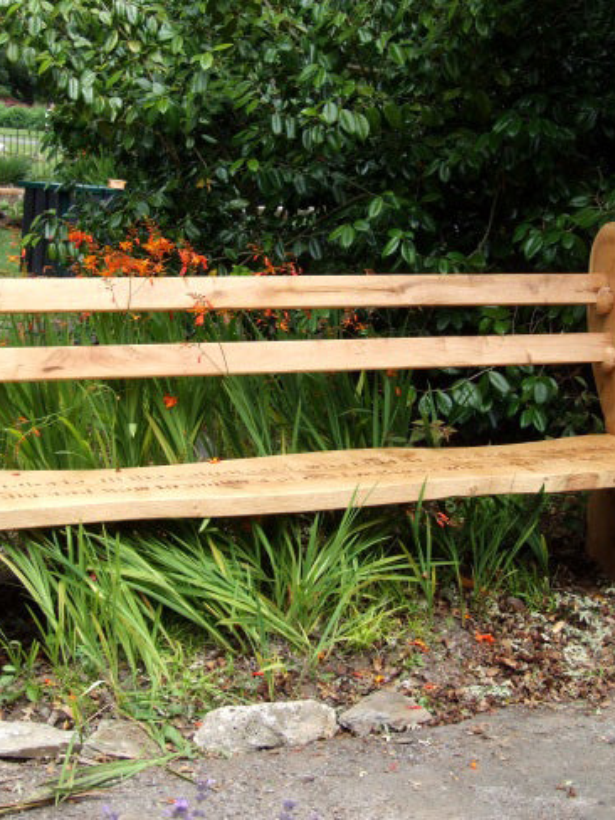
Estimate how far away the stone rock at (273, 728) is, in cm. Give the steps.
Endpoints: (193, 736), (336, 715)
Actual size ≈ 34.2 cm
Apparent size = √((336 − 193)² + (736 − 715)²) = 145 px
Focal length ≈ 1190 px
Depth = focal length × actual size ÷ apparent size = 1190 × 34.2 ÷ 145 = 280.7 cm
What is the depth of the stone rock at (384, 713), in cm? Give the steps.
Endpoints: (338, 723), (429, 711)
Actual size ≈ 22.7 cm
Apparent size = √((429 − 338)² + (723 − 711)²) = 92 px
Depth = focal length × actual size ÷ apparent size = 1190 × 22.7 ÷ 92 = 293.6 cm
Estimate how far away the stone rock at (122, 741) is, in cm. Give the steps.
Endpoints: (83, 746), (161, 751)
Actual size ≈ 18.0 cm
Apparent size = √((161 − 83)² + (751 − 746)²) = 78 px
Depth = focal length × actual size ÷ apparent size = 1190 × 18.0 ÷ 78 = 274.6 cm
